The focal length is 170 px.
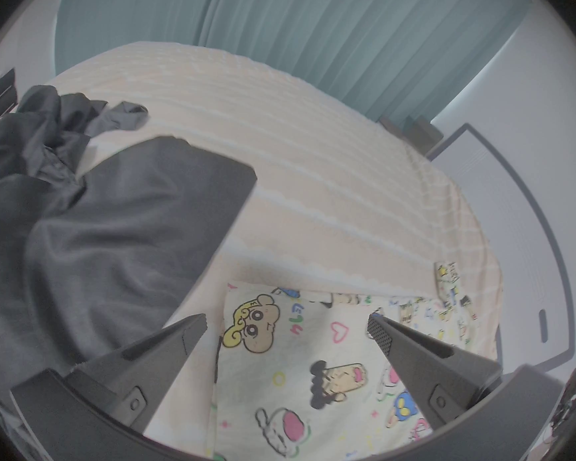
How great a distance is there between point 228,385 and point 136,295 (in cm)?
8.8

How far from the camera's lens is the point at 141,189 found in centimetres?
10.8

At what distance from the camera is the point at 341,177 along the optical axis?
0.306 meters

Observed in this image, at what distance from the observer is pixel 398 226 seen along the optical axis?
1.023 ft

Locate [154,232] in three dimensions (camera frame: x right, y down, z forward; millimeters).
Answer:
(-97, 1, 106)

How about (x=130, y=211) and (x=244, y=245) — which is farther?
(x=244, y=245)

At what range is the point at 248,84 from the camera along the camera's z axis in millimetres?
404

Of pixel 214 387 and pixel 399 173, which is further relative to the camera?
pixel 399 173

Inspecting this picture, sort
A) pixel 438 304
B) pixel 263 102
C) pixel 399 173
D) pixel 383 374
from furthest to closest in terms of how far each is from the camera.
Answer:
1. pixel 399 173
2. pixel 263 102
3. pixel 438 304
4. pixel 383 374

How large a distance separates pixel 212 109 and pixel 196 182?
22.8cm

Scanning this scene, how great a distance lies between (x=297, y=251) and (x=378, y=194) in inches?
10.38

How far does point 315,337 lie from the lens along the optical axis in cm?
13.7

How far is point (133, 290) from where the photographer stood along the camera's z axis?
86 mm

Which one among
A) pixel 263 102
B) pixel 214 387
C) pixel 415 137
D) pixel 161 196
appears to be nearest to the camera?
pixel 214 387

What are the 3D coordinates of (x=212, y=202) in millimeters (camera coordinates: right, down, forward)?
(-67, -25, 145)

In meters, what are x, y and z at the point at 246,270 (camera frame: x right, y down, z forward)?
(-0.037, 0.035, 0.147)

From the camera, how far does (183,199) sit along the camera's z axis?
12.5cm

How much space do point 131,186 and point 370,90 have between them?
4.824ft

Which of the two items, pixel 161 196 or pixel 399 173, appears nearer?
pixel 161 196

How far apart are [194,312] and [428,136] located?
5.359ft

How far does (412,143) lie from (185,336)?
1.687m

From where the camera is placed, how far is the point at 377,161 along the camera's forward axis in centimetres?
46.6

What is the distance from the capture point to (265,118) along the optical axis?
318mm
